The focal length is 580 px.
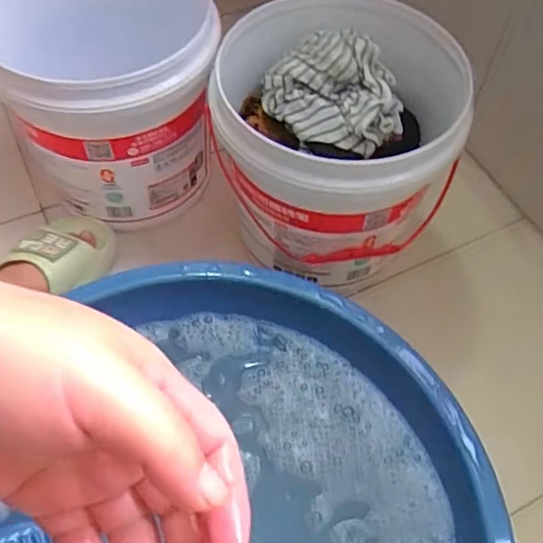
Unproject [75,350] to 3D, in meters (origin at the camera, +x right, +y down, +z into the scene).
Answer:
(-0.055, 0.022, 0.163)

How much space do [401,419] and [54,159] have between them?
49.0cm

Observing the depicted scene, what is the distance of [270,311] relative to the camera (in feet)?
1.937

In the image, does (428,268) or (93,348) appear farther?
(428,268)

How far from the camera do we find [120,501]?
21.2 centimetres

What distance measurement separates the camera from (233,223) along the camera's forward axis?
2.834ft

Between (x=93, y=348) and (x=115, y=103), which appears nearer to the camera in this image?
(x=93, y=348)

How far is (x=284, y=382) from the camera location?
56.1 centimetres

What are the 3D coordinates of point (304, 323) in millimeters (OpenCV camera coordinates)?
(33, 52, 587)

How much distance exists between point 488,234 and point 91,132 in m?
0.538

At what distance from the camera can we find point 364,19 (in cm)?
62.8

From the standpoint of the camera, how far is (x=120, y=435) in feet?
0.524

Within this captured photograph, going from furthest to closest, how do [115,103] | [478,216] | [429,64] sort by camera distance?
[478,216], [429,64], [115,103]

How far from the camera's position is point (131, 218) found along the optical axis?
76.6 cm

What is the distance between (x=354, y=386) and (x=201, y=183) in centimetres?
37.0

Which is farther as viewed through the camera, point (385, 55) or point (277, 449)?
point (385, 55)

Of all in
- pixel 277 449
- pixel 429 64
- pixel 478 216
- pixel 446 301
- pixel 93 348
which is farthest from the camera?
pixel 478 216

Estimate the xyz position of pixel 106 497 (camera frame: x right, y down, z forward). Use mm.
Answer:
(-59, 80, 206)

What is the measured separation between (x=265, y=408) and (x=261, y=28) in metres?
0.414

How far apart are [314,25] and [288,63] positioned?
0.054 metres

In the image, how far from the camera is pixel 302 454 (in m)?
0.526

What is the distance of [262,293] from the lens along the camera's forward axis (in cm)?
58.3

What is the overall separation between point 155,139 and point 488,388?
48.3cm
